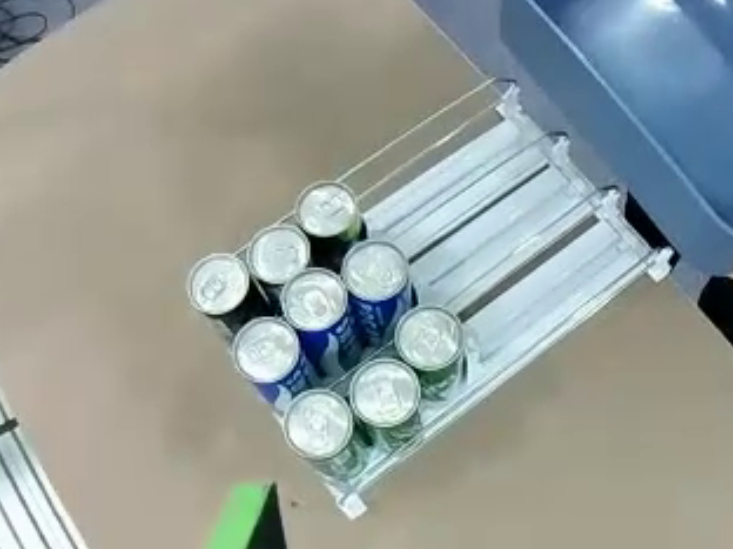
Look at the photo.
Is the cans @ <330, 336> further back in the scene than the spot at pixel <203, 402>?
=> no
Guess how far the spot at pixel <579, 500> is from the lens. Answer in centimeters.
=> 70.6
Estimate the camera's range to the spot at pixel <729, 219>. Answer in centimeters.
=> 53.4
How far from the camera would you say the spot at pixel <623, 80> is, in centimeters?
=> 58.6
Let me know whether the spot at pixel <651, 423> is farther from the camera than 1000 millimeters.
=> no
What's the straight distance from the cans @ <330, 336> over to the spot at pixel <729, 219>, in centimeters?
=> 31.2
